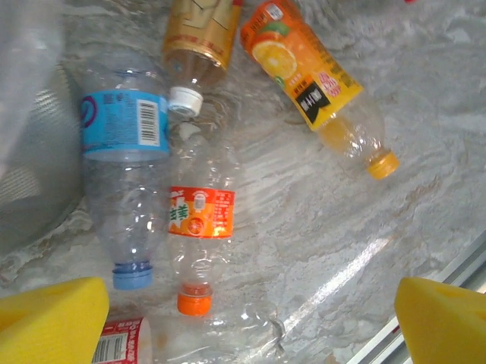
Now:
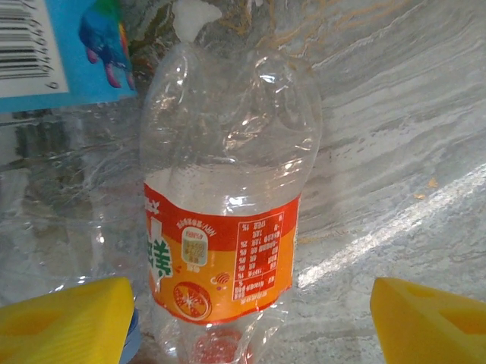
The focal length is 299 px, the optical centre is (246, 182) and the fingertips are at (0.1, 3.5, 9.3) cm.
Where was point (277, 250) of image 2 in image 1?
[228, 209]
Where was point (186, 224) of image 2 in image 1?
[197, 192]
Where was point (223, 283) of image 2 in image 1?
[209, 218]
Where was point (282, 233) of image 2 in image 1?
[229, 203]
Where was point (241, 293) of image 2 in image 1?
[214, 224]
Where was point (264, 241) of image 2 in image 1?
[224, 203]
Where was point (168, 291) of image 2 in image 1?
[185, 225]
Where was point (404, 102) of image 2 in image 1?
[272, 167]
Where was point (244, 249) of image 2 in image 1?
[217, 204]
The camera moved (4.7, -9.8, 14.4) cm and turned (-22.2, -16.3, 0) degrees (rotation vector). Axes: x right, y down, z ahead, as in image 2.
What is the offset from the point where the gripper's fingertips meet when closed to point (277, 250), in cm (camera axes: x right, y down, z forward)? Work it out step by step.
Same point in image 1: (228, 209)
Lens distortion: small
Without the rotation = (228, 209) rotated by (22.2, 16.3, 0) degrees = (316, 89)
Parallax in y = 89 - 250 = -161 px
Pixels from centre = 89 - 182 = -93 px
Depth = (focal length * move down - pixels from centre * move ahead) / parallax = (299 * (-9.8) - (-93) * 14.4) / (-161) = (-2930.2 - (-1339.2)) / (-161) = -1591 / (-161) = 9.9 cm
Right of the camera = (x - centre x) * depth / focal length = (277 - 246) * 9.9 / 299 = 1.0 cm
Down from the camera = (y - centre y) * depth / focal length = (250 - 182) * 9.9 / 299 = 2.3 cm
From the fingertips = (right, down, depth) - fingertips = (1.0, 2.3, 9.9) - (0.1, 3.5, 9.3) = (0.9, -1.2, 0.6) cm
Between the fingers? maybe
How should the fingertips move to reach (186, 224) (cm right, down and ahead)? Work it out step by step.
Same point in image 1: (197, 192)
Lens distortion: small
Without the rotation = (197, 192) rotated by (22.2, 16.3, 0) degrees = (283, 71)
Parallax in y = 71 - 224 = -153 px
Pixels from centre = 71 - 182 = -111 px
Depth = (focal length * move down - pixels from centre * move ahead) / parallax = (299 * (-9.8) - (-111) * 14.4) / (-153) = (-2930.2 - (-1598.4)) / (-153) = -1331.8 / (-153) = 8.7 cm
Right of the camera = (x - centre x) * depth / focal length = (186 - 246) * 8.7 / 299 = -1.7 cm
Down from the camera = (y - centre y) * depth / focal length = (224 - 182) * 8.7 / 299 = 1.2 cm
From the fingertips = (right, down, depth) - fingertips = (-1.7, 1.2, 8.7) - (0.1, 3.5, 9.3) = (-1.8, -2.3, -0.6) cm
Between the fingers? no
